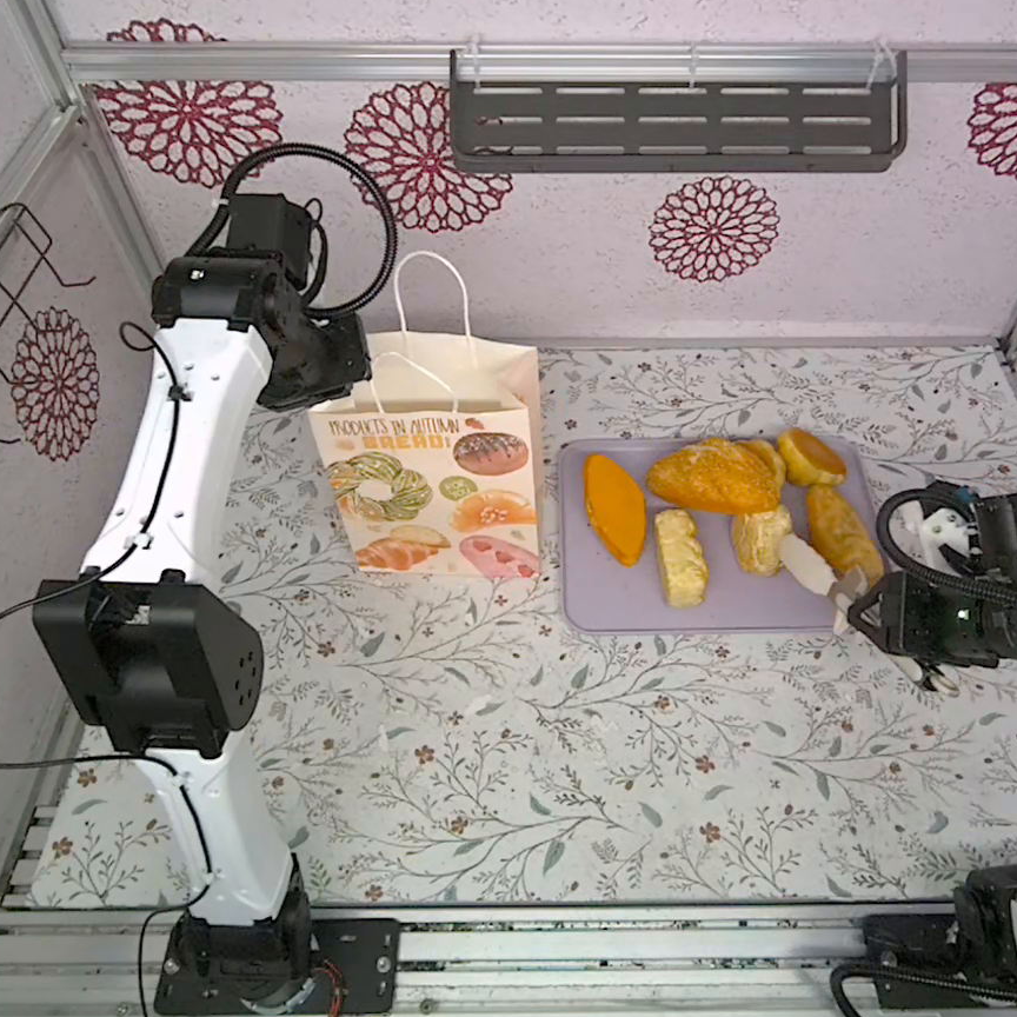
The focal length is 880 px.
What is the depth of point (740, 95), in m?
0.971
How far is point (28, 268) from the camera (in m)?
0.850
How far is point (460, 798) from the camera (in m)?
0.851
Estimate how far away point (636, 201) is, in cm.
111.5
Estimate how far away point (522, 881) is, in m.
0.807
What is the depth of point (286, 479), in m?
1.096
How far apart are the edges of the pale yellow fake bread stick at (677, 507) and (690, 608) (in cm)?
11.2
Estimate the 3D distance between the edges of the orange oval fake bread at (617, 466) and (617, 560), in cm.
11.0
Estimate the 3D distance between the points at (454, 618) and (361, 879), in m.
0.274
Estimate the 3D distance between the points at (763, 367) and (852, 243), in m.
0.202
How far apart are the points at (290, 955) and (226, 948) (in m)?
0.050
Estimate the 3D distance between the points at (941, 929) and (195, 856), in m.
0.623
